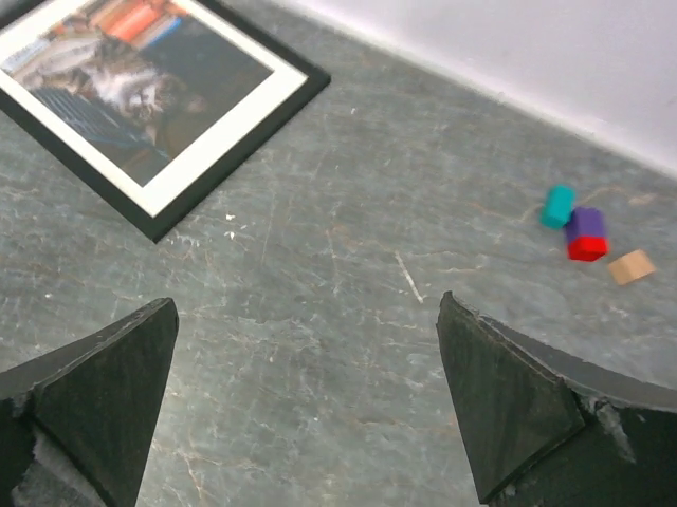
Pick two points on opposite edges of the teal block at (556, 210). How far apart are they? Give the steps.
Real size ≈ 5.7 cm
Endpoints: (552, 228), (563, 184)
Apparent size = √((563 - 552)² + (228 - 184)²) = 45 px
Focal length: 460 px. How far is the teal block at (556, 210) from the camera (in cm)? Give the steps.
Distance = focal length · real size / apparent size = 460 · 5.7 / 45 = 58.3 cm
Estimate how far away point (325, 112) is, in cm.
63.6
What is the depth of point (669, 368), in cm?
52.0
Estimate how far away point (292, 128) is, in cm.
62.4
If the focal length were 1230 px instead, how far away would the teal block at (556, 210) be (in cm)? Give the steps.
Distance = focal length · real size / apparent size = 1230 · 5.7 / 45 = 155.8 cm
